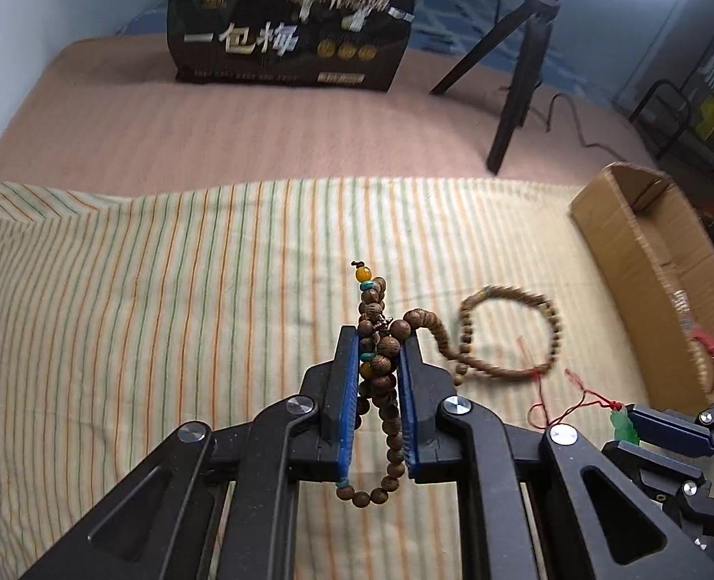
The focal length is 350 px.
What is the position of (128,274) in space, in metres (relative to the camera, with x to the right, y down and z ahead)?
(-0.142, -0.005, 0.184)

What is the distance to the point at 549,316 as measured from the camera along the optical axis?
0.228 m

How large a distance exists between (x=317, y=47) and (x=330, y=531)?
1.215ft

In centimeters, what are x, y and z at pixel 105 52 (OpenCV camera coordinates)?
(-33.2, -28.7, 27.9)

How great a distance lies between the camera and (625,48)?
1170 mm

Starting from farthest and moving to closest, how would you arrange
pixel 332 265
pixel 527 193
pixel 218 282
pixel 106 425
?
pixel 527 193, pixel 332 265, pixel 218 282, pixel 106 425

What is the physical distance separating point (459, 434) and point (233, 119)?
0.296 metres

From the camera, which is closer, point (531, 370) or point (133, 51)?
point (531, 370)

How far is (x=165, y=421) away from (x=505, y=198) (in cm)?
30.2

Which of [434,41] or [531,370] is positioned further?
[434,41]

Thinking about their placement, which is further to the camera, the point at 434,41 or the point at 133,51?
the point at 434,41

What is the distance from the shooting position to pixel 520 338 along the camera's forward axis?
0.216m

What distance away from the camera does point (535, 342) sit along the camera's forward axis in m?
0.217

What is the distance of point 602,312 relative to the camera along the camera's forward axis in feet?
0.787

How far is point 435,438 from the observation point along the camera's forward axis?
0.076 metres

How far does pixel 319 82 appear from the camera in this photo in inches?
12.03

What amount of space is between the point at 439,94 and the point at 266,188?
0.840ft

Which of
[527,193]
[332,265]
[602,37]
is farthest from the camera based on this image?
[602,37]

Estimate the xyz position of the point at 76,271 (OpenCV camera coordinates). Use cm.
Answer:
(-18.4, -0.5, 17.4)

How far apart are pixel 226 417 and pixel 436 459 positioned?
0.425ft

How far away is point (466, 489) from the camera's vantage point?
6.6 cm

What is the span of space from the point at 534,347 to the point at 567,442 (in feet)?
0.549

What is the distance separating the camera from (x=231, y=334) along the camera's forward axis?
184 millimetres
